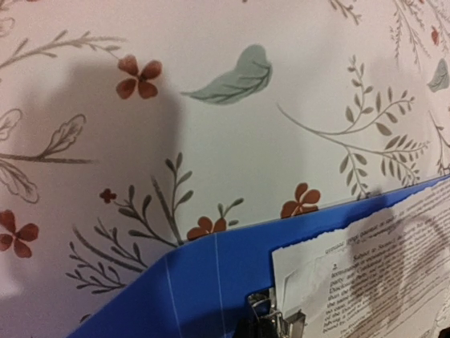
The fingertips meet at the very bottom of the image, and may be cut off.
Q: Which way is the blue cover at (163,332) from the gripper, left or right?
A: left
